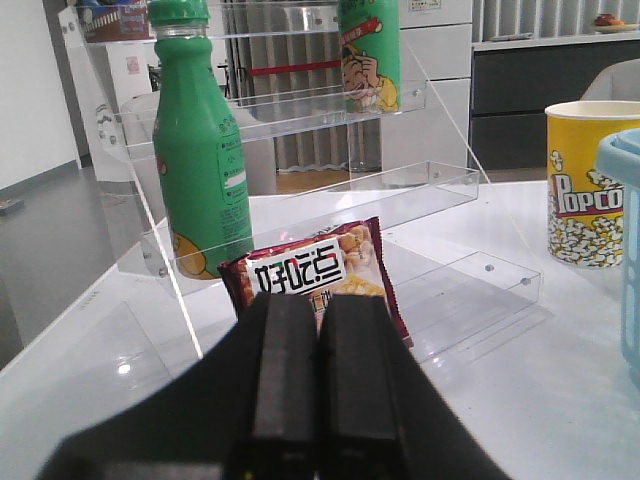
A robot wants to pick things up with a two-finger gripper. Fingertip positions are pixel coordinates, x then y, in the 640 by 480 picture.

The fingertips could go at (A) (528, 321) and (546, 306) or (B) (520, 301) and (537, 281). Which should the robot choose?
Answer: B

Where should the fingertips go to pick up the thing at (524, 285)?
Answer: [[502, 283], [555, 298]]

